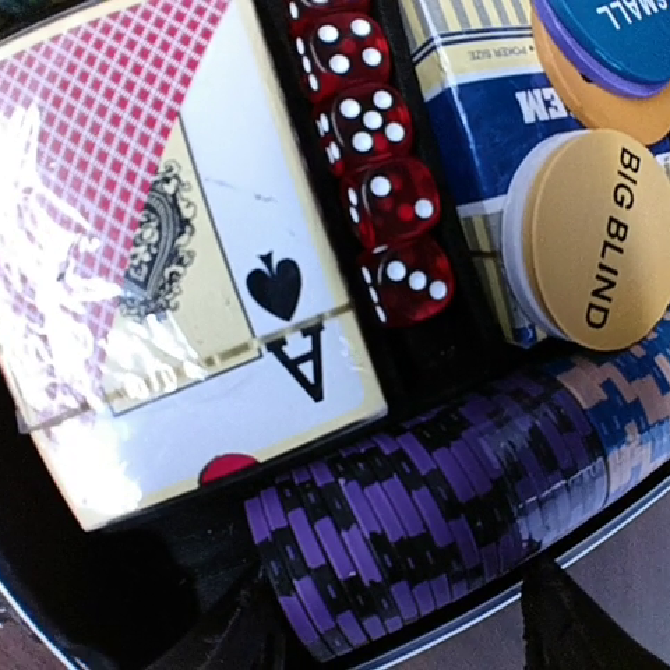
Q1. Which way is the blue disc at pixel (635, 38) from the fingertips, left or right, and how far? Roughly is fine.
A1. 5 cm to the right.

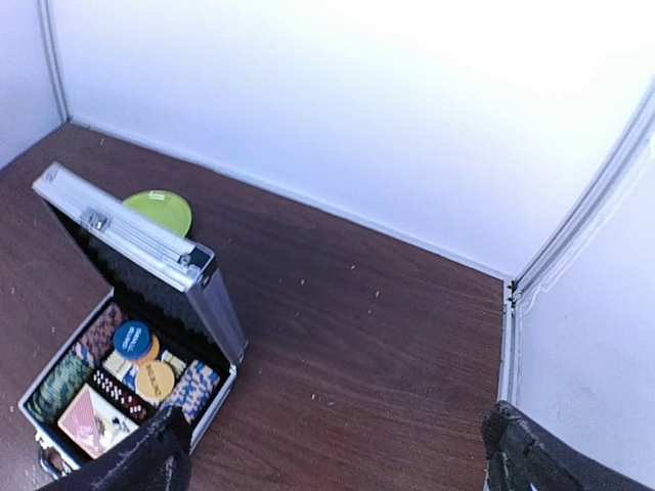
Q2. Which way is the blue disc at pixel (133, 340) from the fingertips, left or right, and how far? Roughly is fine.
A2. 24 cm to the left.

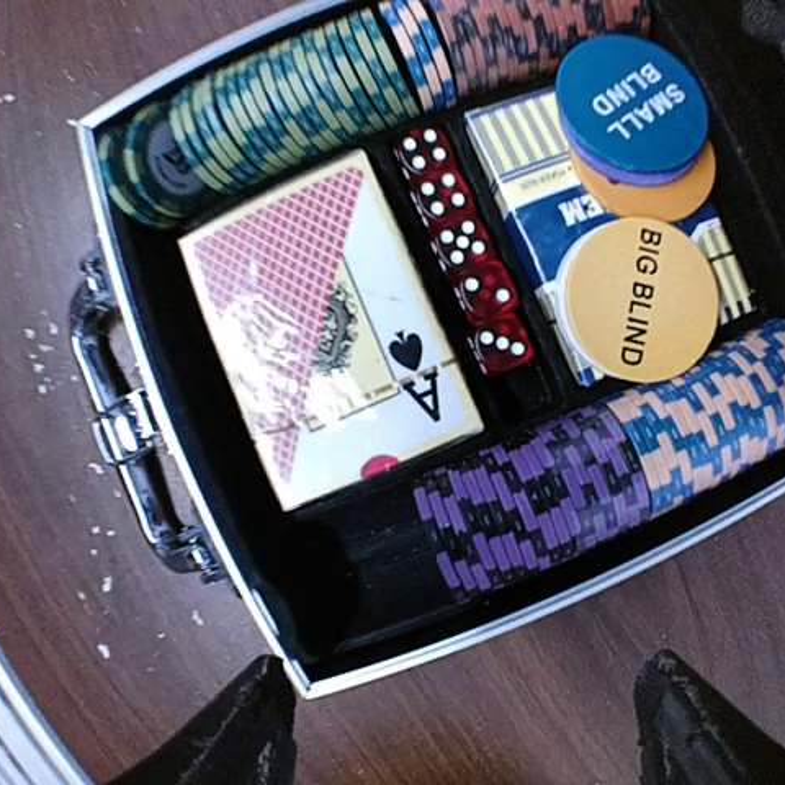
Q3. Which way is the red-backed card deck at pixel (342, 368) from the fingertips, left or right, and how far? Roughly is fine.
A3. 3 cm to the left.

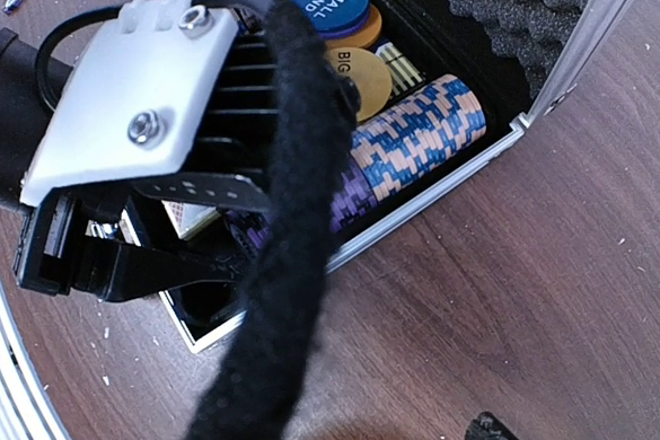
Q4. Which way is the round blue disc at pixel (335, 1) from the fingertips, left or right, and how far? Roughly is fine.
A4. 1 cm to the left.

